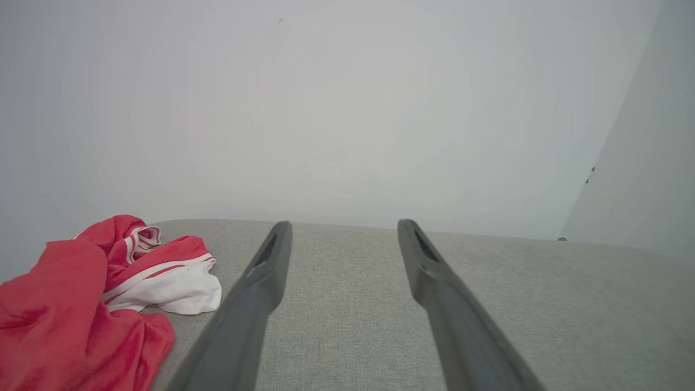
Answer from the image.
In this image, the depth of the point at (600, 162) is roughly 686 mm.
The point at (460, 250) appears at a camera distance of 419 mm.
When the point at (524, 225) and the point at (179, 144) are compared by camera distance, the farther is the point at (524, 225).
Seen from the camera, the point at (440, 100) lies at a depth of 569 mm.
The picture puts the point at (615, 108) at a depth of 626 mm.
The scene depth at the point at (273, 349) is 245 mm.
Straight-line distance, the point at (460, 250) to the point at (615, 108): 603 mm.
